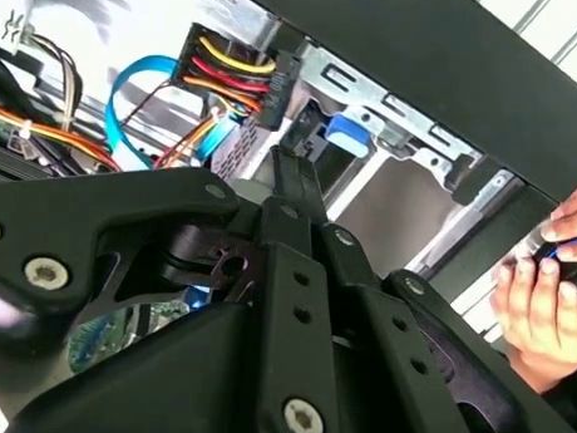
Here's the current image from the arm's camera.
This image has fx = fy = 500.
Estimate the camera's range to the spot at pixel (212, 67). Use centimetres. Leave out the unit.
16.8

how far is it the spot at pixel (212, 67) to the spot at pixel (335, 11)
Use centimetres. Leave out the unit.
4.5

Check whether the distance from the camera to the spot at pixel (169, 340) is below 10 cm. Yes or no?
Yes.

